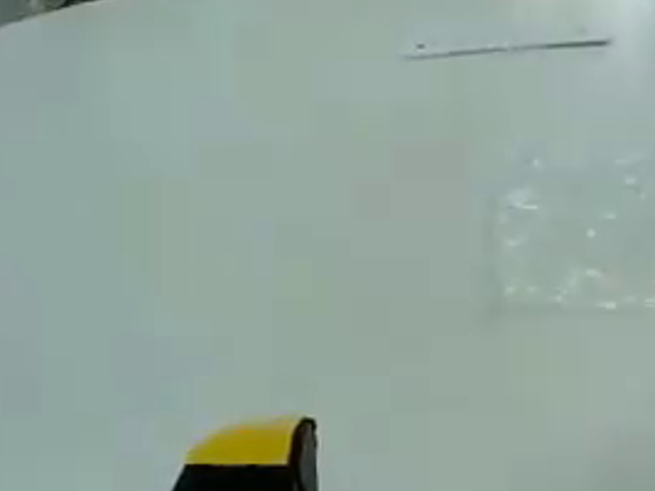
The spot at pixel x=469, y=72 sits 50.9 cm from the camera.
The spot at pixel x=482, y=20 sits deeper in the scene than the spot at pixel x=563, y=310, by 38.7 cm.
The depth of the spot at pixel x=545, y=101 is 44.7 cm.
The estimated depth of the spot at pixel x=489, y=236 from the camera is 31.1 cm.
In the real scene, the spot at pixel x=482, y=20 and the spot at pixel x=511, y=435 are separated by 60.0 cm, point to point.
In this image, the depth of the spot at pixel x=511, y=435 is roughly 21.0 cm.
